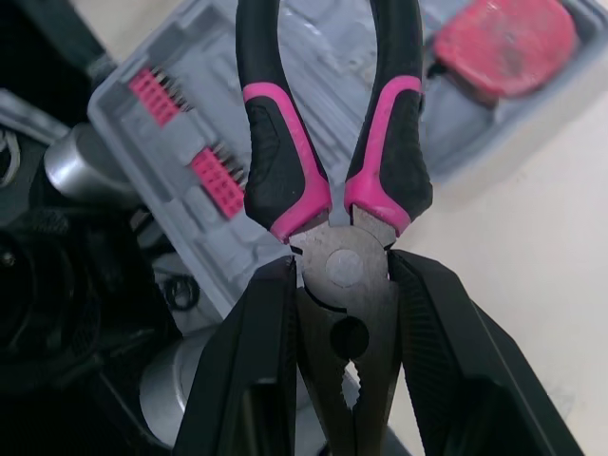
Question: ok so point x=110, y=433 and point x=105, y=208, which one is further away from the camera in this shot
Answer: point x=105, y=208

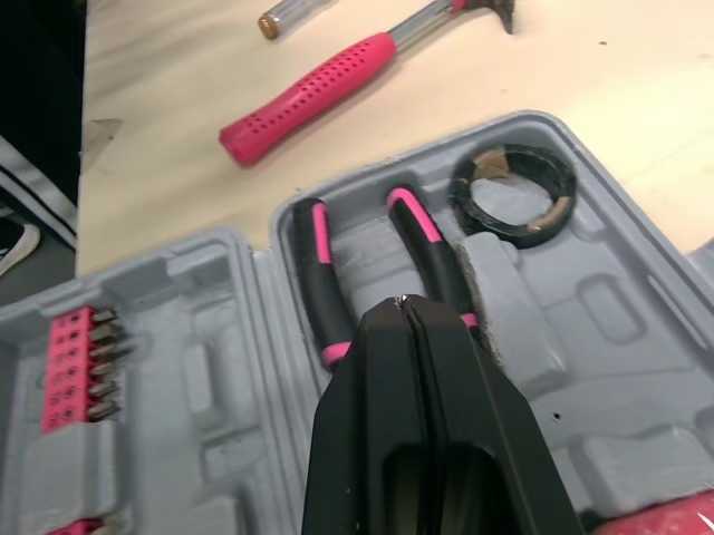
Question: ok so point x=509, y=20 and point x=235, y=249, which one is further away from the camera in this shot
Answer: point x=509, y=20

